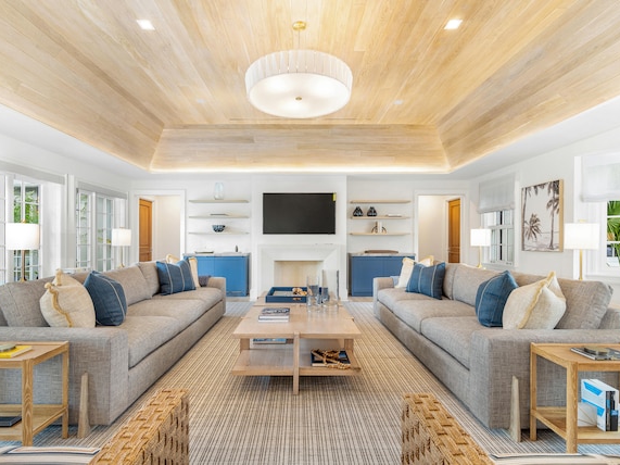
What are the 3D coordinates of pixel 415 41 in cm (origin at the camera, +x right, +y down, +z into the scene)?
(92, -166, 340)

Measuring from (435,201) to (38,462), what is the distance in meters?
9.27

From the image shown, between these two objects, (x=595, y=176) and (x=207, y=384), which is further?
(x=595, y=176)

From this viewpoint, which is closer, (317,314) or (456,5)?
(456,5)

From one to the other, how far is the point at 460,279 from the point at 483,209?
3.19 m

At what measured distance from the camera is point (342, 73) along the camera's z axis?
9.44 feet

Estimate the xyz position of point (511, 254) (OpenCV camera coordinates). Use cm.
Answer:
(324, 36, 629)

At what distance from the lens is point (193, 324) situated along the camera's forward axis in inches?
156

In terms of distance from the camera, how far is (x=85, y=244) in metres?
6.04

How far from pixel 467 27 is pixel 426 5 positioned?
1.70ft

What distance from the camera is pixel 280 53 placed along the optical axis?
275 centimetres

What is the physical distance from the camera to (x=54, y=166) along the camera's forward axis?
510 centimetres

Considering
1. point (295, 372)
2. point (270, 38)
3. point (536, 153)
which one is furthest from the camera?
point (536, 153)

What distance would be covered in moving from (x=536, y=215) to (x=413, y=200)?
2503 millimetres

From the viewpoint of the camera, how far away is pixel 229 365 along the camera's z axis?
344 centimetres

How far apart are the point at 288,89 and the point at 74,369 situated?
2349 millimetres

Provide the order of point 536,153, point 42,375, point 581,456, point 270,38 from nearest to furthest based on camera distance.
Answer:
1. point 581,456
2. point 42,375
3. point 270,38
4. point 536,153

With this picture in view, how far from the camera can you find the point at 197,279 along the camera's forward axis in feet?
17.2

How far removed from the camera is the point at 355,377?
10.4 feet

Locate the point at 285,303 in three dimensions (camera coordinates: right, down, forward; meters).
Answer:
(-0.27, 0.76, 4.12)

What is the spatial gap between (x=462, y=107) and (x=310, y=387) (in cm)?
391

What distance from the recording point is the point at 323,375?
288 centimetres

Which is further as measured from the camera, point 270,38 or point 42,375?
point 270,38
